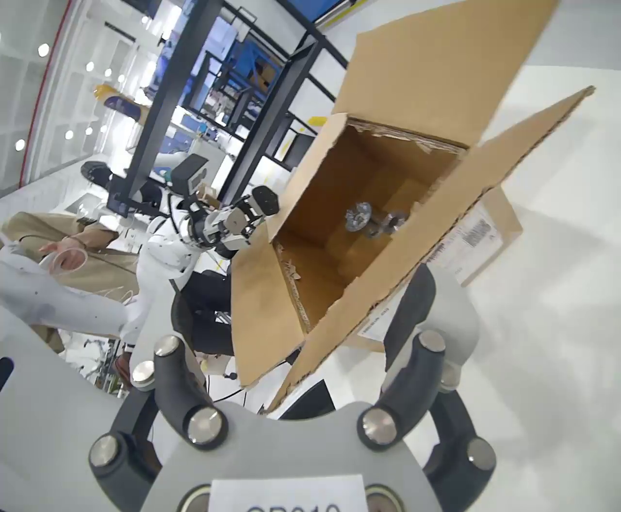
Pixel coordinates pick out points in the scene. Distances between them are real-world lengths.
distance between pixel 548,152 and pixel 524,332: 21.3 cm
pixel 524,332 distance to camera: 23.1 cm
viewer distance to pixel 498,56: 16.7 cm
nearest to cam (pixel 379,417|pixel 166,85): Pixel 379,417
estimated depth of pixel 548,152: 25.4 cm
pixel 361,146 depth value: 44.1 cm
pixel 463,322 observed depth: 7.8 cm
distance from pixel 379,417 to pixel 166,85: 89.9 cm
